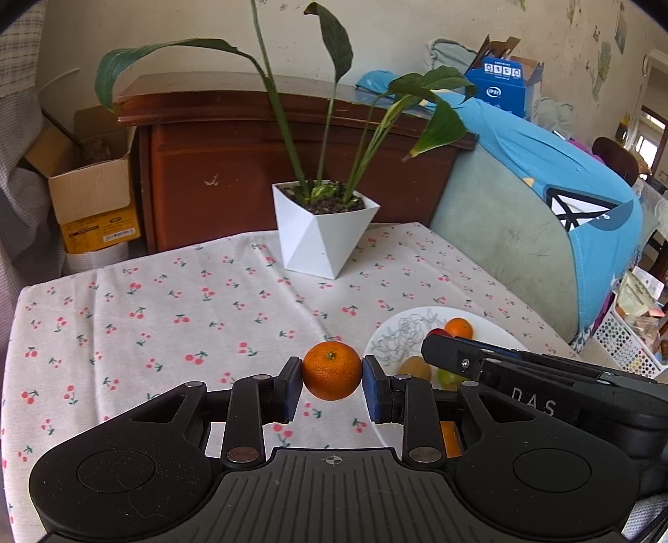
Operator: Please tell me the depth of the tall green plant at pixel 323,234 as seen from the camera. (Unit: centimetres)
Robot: 28.9 cm.
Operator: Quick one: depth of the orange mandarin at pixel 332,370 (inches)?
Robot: 5.4 in.
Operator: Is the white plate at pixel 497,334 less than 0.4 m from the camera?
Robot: Yes.
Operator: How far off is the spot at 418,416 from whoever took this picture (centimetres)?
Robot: 7.7 cm.
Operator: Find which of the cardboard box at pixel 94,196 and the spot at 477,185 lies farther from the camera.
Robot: The spot at 477,185.
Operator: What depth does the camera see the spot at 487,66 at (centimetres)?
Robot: 44.0 cm.
